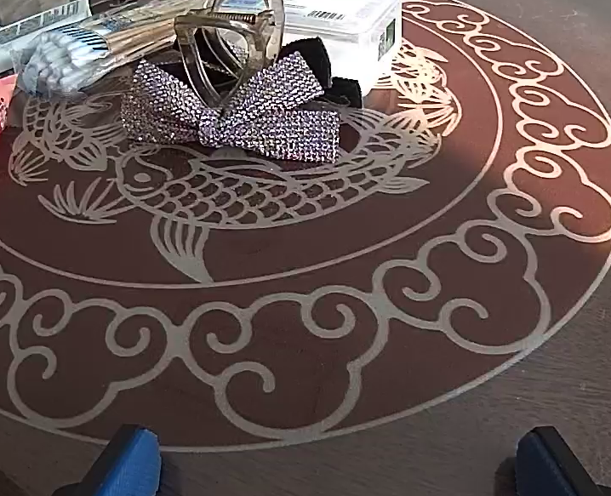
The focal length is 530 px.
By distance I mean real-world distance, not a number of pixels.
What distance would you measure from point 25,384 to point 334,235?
0.105m

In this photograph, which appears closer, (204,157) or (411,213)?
(411,213)

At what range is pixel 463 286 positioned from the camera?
0.486 ft

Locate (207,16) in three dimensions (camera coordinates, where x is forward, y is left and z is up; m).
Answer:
(0.173, 0.036, 0.083)

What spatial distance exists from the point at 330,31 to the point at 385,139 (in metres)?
0.051

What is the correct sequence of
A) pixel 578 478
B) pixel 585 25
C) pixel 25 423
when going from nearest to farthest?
pixel 578 478 < pixel 25 423 < pixel 585 25

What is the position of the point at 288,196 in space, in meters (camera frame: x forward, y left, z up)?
(0.177, 0.006, 0.017)

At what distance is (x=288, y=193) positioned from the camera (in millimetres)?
178

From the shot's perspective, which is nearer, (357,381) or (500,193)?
(357,381)

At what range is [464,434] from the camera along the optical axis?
11.8cm

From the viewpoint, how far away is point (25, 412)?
126 mm

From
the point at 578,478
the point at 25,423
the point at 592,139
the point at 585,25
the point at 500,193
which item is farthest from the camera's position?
the point at 585,25

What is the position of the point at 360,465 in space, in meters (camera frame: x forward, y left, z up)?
(0.115, -0.013, -0.051)

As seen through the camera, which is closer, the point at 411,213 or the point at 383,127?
the point at 411,213

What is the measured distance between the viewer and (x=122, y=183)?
0.187m

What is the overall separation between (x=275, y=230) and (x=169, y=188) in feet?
0.150

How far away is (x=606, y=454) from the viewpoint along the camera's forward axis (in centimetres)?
11.0

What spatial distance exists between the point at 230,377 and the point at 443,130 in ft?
0.425

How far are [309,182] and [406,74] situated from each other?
0.291 feet

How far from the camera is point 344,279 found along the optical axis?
152 millimetres

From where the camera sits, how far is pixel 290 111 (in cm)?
17.8

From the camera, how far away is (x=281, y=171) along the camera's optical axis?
18.6 cm

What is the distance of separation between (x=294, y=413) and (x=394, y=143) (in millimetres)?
114
